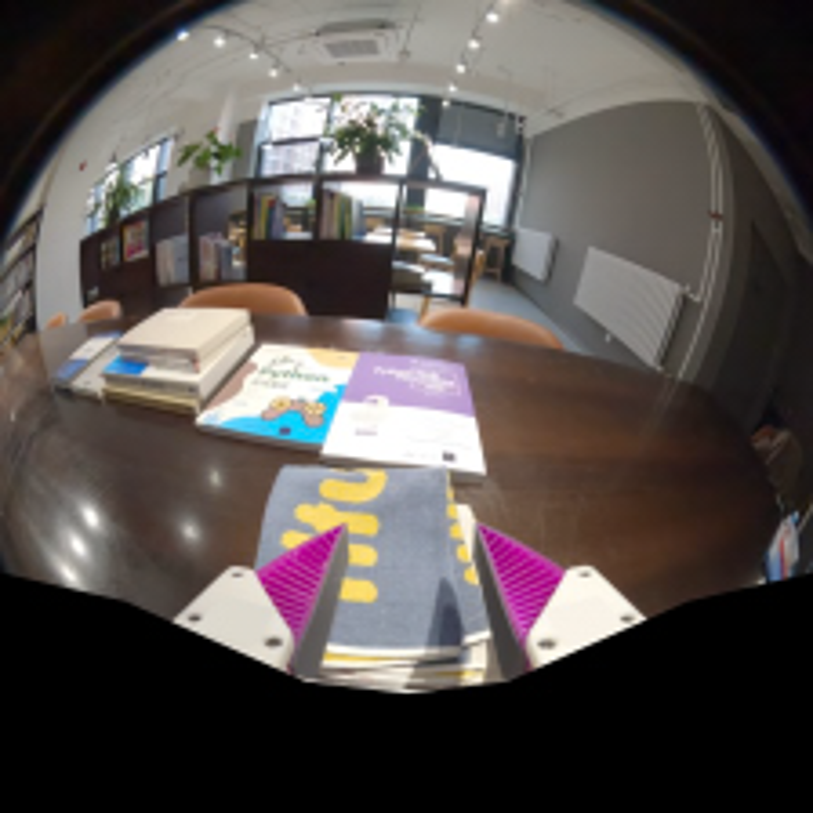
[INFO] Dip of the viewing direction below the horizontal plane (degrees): 35
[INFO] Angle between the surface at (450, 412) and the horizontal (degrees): 1
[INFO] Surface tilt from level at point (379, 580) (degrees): 1
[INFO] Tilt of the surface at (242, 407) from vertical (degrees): 90
